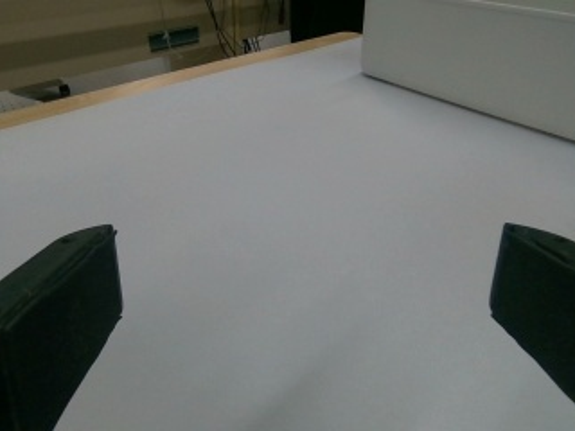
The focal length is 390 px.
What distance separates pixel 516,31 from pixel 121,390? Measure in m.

That's roughly 0.387 m.

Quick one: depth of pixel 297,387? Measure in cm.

I'd say 16.3 cm.

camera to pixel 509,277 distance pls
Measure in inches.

Depth: 3.5 in.

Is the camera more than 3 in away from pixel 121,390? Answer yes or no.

yes

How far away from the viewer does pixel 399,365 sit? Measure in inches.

The camera is 6.8 in from pixel 399,365.

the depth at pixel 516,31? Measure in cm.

Its depth is about 33.4 cm.

